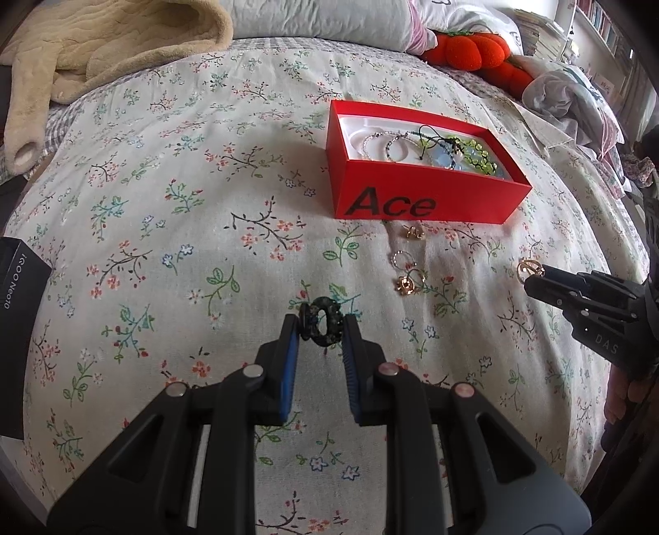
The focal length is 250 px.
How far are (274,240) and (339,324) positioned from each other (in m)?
0.079

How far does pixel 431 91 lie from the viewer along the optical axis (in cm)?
35.9

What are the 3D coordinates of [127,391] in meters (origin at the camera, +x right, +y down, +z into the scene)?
(-0.112, 0.078, 0.102)

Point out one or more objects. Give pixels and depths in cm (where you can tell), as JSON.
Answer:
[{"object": "red box", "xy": [416, 194], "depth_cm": 17.0}, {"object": "dark ring", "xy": [325, 323]}, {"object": "floral bed", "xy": [165, 206], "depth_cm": 17.8}, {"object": "black box", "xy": [17, 329]}]

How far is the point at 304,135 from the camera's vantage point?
23.4cm

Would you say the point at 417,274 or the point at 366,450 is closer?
the point at 366,450

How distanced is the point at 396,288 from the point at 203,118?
29.8 centimetres

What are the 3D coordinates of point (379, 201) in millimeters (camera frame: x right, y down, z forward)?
(44, -42, 175)

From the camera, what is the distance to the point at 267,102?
0.312 m

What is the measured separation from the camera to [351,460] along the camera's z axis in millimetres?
102

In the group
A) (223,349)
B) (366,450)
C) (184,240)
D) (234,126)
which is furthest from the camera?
(234,126)

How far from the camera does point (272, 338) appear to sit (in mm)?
140

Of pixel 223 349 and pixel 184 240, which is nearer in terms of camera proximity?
pixel 223 349

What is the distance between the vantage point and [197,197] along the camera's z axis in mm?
185

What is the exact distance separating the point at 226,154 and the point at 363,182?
0.140 metres

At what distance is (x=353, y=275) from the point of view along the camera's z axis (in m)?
0.168

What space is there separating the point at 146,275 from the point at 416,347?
184mm

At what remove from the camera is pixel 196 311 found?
140 millimetres
